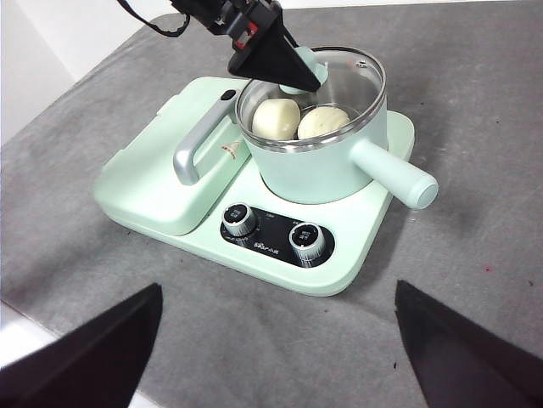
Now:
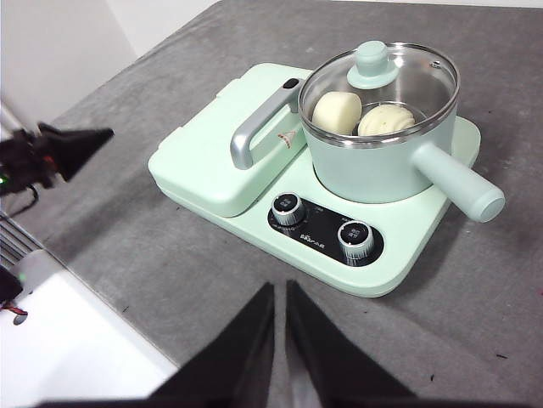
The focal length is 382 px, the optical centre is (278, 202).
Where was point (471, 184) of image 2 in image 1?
[405, 175]
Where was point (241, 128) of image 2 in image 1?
[182, 144]
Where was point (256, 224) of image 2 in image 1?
[209, 239]
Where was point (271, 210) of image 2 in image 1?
[223, 222]
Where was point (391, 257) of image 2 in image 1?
[343, 253]
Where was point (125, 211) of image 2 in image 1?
[74, 242]
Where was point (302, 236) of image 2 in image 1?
[256, 245]
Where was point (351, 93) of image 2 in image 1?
[287, 99]
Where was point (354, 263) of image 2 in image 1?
[308, 265]
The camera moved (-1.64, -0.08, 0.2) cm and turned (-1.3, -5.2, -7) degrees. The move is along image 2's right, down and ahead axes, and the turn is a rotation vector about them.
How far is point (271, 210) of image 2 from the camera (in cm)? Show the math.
Same point in image 1: (223, 222)
Lens distortion: small
Corrected for the turn = (223, 222) rotated by (1.3, 5.2, 7) degrees = (256, 209)
Disparity in x = 256 - 271 = -15 px
Pixels from centre = 256 - 278 = -22 px
Depth = (focal length * move right - pixels from centre * move ahead) / disparity = (382 * (-1.64) - (-22) * 0.2) / (-15) = (-626.48 - (-4.4)) / (-15) = -622.08 / (-15) = 41.5 cm
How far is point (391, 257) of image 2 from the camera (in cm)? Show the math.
Same point in image 1: (343, 253)
Lens distortion: small
Corrected for the turn = (343, 253) rotated by (1.3, 5.2, 7) degrees = (373, 255)
Disparity in x = 373 - 391 = -18 px
Pixels from centre = 373 - 278 = 95 px
Depth = (focal length * move right - pixels from centre * move ahead) / disparity = (382 * (-1.64) - 95 * 0.2) / (-18) = (-626.48 - 19) / (-18) = -645.48 / (-18) = 35.9 cm
